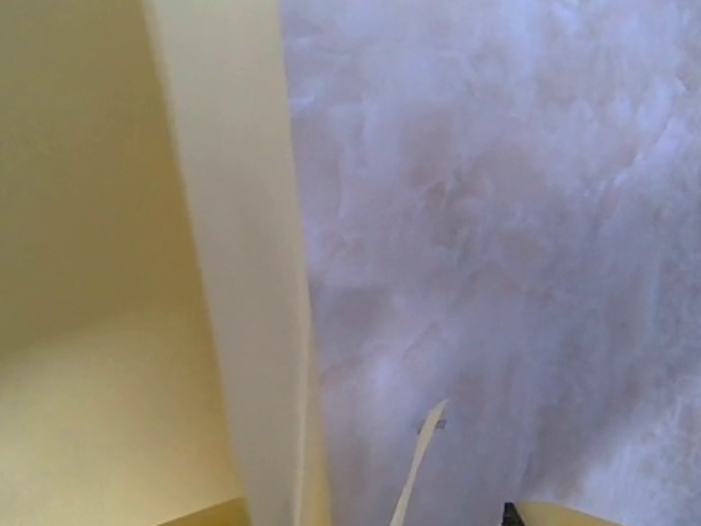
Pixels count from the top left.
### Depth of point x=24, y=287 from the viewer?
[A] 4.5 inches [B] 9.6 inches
A

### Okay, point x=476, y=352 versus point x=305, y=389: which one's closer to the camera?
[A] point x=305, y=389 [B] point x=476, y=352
A

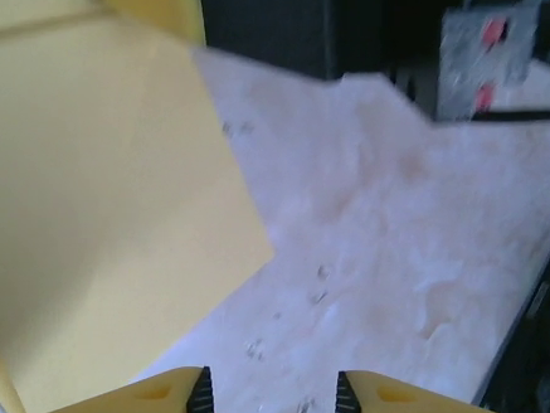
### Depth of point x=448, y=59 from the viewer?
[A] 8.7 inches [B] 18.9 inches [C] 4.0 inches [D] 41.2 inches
C

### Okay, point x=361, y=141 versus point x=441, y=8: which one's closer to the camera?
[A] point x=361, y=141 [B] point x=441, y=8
B

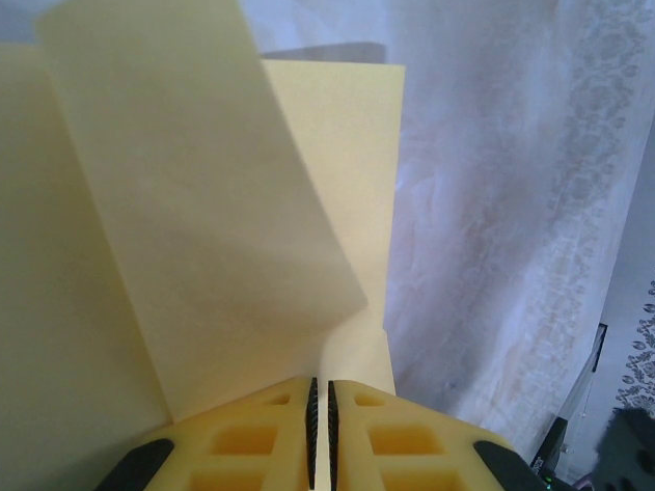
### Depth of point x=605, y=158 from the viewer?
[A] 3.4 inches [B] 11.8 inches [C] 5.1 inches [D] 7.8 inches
B

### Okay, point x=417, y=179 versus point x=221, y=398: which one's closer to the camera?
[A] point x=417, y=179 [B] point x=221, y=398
B

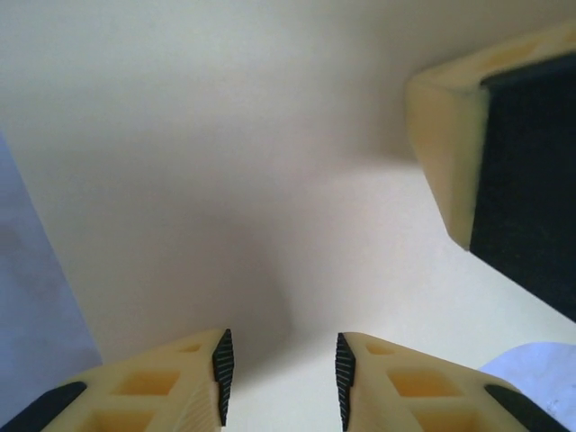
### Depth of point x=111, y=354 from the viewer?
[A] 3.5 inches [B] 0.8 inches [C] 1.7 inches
A

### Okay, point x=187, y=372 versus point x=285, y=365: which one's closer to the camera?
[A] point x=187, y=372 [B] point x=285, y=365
A

